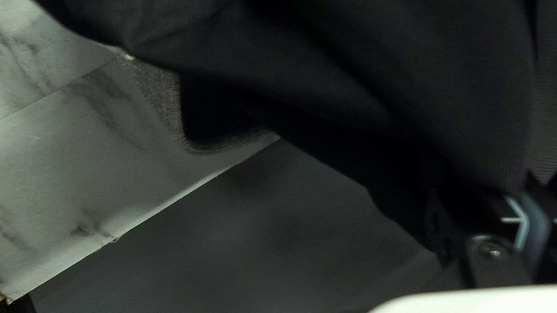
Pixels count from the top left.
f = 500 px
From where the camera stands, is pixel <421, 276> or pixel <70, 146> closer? Pixel <70, 146>.
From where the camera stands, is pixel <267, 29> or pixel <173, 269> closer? Pixel <267, 29>.
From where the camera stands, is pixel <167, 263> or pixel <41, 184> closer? Pixel <41, 184>.
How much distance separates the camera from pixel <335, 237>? About 450 mm.
